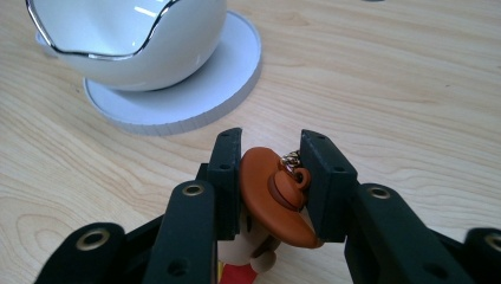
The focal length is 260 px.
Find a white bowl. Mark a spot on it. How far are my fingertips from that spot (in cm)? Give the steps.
Where the fingertips would meet: at (270, 156), depth ≈ 11.2 cm
White bowl: at (150, 49), depth ≈ 15.7 cm
Forward = object depth - fingertip depth = 15.7 - 11.2 = 4.5 cm
Right of the fingertips ≈ -7.0 cm
Down from the fingertips ≈ -6.3 cm
Straight-line distance = √(forward² + right² + down²) = √(4.5² + (-7.0)² + (-6.3)²) = 10.4 cm
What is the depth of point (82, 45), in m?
0.204
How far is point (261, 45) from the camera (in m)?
0.240
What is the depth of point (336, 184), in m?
0.073
